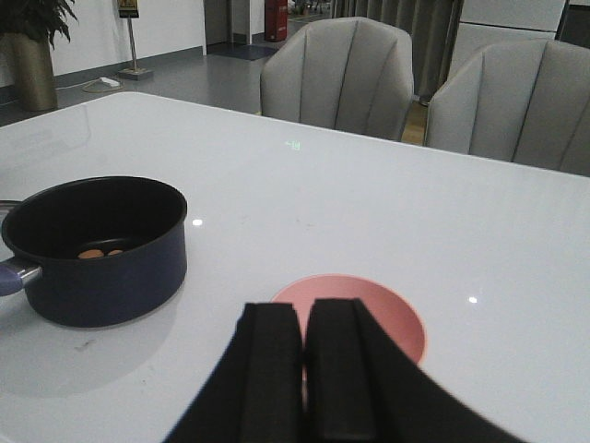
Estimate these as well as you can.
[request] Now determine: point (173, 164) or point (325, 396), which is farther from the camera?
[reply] point (173, 164)
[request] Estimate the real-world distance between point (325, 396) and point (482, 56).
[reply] 127.0 centimeters
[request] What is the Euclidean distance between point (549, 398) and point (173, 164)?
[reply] 63.0 centimeters
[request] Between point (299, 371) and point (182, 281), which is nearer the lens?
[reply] point (299, 371)
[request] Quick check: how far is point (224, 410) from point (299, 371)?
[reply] 1.9 centimeters
